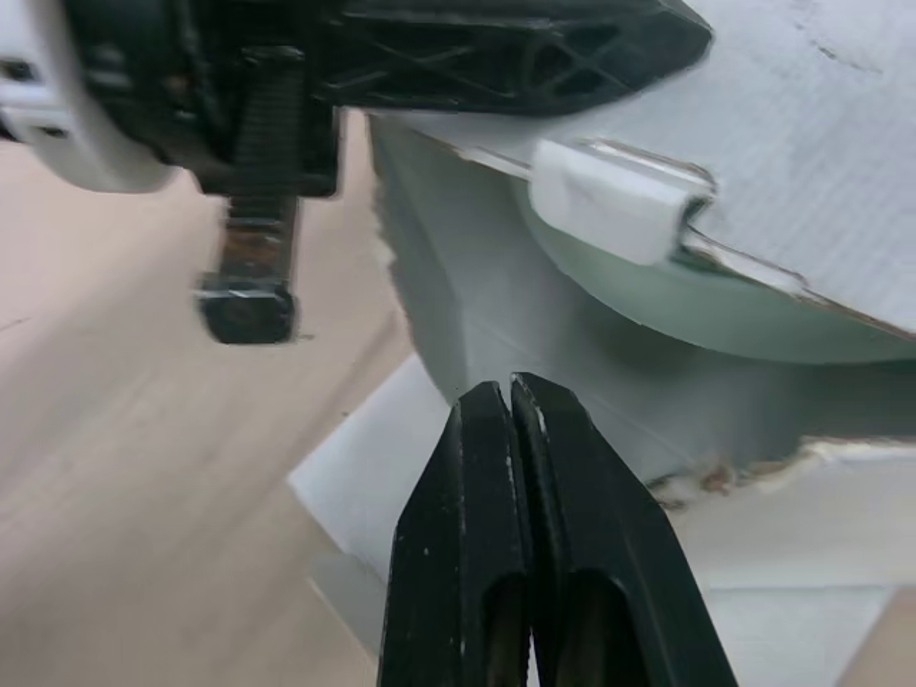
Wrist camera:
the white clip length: 1 inch
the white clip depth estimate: 4 inches
